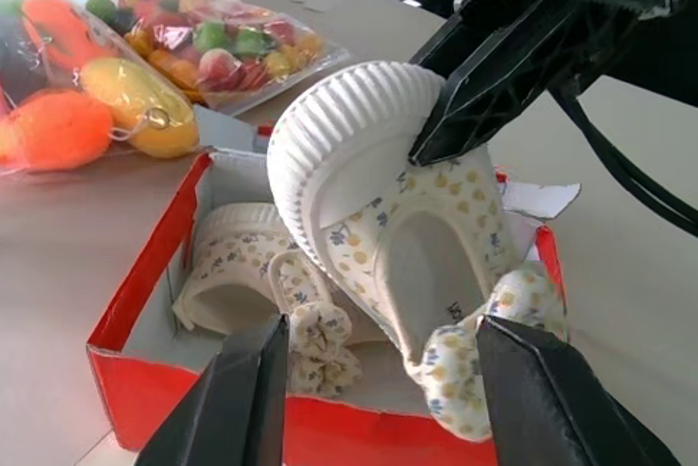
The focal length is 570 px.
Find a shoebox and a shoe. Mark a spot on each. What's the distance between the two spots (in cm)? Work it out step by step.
Shoebox: at (371, 446), depth ≈ 21.4 cm
Shoe: at (412, 240), depth ≈ 18.4 cm
Gap in the image plane ≈ 7.5 cm
Depth gap = 21.4 - 18.4 = 3.0 cm
Straight-line distance = √(gap in the image plane² + depth gap²) = √(7.5² + 3.0²) = 8.1 cm
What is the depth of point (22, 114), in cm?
33.0
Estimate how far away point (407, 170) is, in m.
0.178
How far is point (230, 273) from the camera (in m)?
0.264
